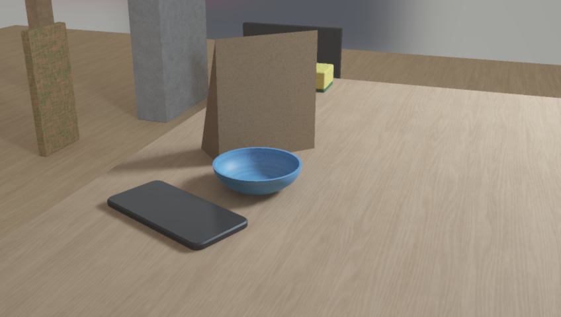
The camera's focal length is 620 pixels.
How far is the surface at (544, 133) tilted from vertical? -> 90°
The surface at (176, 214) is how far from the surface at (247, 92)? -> 21 cm
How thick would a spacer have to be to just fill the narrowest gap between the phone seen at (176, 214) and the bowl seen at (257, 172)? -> 3 cm
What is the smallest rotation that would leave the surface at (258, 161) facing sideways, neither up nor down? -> 40°
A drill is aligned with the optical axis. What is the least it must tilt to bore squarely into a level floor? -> 68°
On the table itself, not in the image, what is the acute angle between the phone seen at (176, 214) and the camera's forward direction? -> 48°
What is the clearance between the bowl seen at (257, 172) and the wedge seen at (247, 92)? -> 3 cm
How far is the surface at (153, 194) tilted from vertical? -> 90°
